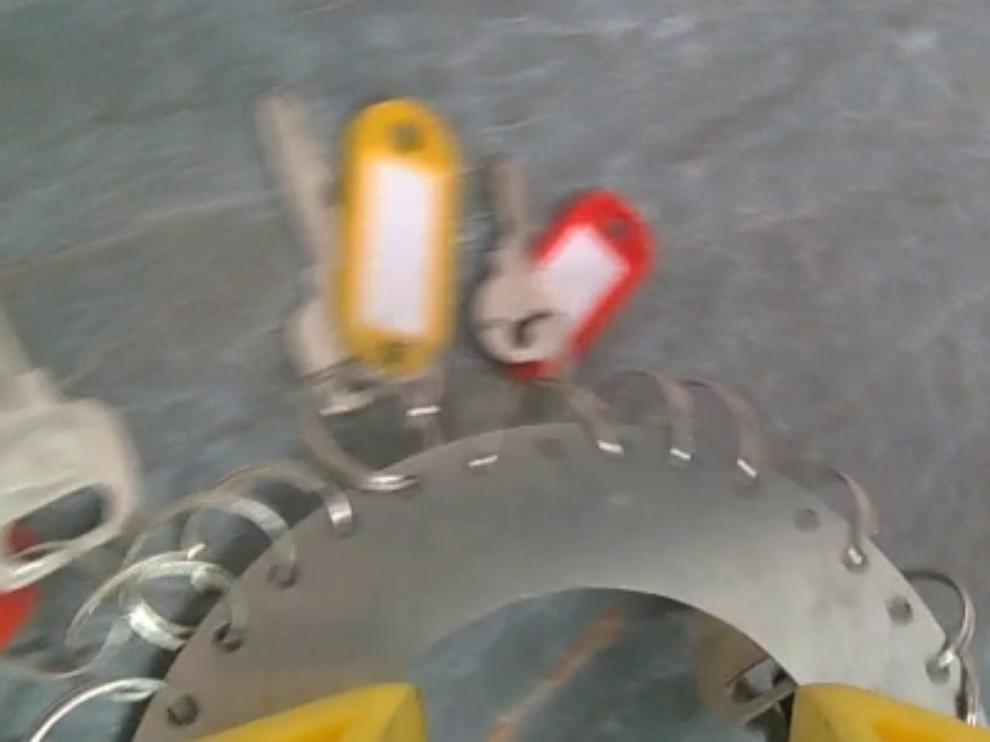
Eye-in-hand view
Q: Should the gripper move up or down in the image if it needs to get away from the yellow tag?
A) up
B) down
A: B
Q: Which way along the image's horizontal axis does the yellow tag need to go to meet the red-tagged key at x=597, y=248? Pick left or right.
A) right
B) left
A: A
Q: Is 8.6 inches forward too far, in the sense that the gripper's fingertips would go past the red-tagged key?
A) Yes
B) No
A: A
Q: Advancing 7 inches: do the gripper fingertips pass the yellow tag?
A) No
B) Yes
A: B
